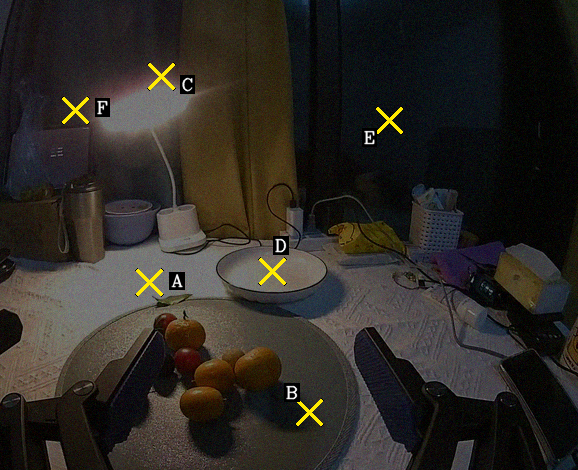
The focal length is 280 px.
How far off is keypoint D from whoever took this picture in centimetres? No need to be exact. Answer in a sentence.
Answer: The camera is 49 centimetres from keypoint D.
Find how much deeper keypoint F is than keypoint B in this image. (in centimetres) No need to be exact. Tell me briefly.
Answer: 29 centimetres.
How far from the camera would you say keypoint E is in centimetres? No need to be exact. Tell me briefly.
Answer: Around 66 centimetres.
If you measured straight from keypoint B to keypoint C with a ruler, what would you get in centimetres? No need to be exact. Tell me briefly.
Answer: Best guess: 68 centimetres.
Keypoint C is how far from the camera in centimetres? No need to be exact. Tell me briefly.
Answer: Around 53 centimetres.
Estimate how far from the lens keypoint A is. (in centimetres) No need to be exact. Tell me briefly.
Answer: Approximately 43 centimetres.
